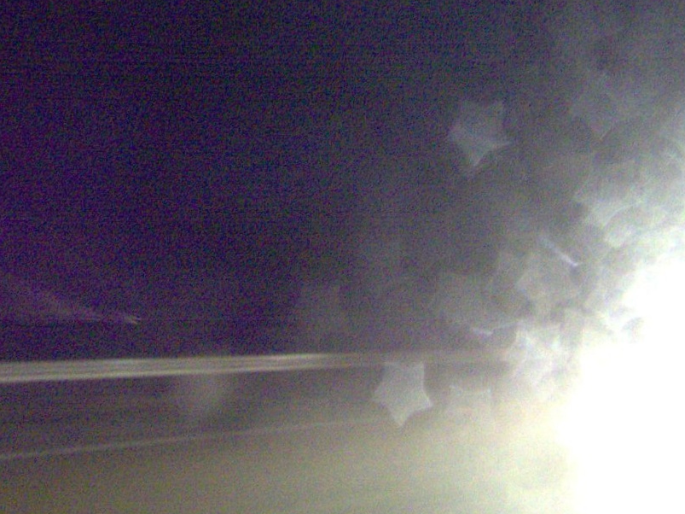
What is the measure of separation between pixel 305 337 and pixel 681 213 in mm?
23031

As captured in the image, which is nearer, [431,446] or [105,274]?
[431,446]

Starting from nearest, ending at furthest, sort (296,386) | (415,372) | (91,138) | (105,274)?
1. (296,386)
2. (415,372)
3. (91,138)
4. (105,274)

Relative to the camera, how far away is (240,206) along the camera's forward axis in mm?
30304

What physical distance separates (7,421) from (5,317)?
8.88 meters

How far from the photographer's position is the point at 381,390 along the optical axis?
673 inches

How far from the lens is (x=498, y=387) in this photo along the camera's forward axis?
18096mm

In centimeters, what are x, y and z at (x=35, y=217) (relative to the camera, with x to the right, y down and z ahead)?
(-748, -92, 2046)

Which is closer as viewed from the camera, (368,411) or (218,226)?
(368,411)

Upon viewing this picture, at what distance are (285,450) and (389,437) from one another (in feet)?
5.65

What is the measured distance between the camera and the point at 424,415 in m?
12.6

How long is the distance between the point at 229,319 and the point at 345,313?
416 centimetres

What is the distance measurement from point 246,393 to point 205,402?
3.40 feet

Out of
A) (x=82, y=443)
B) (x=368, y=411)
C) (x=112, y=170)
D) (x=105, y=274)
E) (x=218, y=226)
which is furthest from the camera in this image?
(x=218, y=226)

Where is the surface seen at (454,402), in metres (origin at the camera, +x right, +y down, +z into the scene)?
(1.93, 2.41, 14.54)

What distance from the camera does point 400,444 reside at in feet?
32.2

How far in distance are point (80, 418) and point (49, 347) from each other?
6.79 metres

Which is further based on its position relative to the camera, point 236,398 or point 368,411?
point 236,398

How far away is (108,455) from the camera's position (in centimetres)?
890

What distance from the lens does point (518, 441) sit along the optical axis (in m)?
9.99

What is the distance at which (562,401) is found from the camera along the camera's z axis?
15.1 metres

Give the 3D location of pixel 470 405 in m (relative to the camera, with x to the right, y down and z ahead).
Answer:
(2.16, 2.41, 14.30)

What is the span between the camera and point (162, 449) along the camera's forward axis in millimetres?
9436
